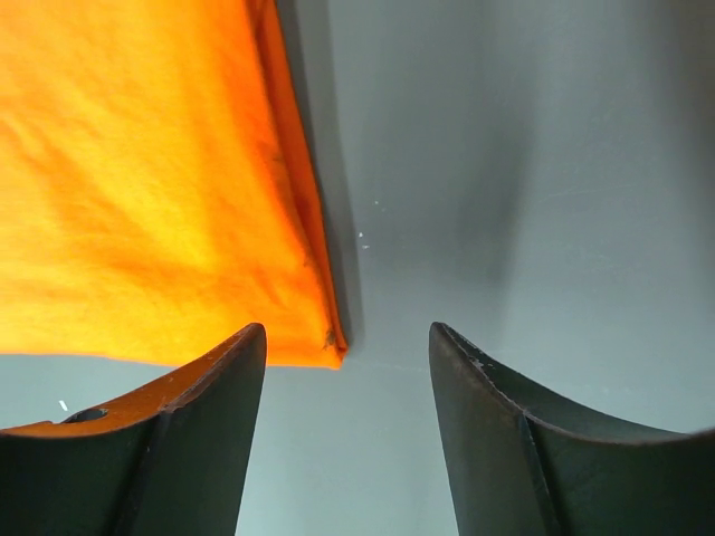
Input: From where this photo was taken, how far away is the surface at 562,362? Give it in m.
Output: 0.17 m
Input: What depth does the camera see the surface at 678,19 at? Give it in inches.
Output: 5 in
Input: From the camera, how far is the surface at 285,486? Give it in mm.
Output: 253 mm
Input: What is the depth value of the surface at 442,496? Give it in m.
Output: 0.22 m
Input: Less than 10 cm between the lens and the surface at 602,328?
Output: no
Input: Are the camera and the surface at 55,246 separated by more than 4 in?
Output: yes
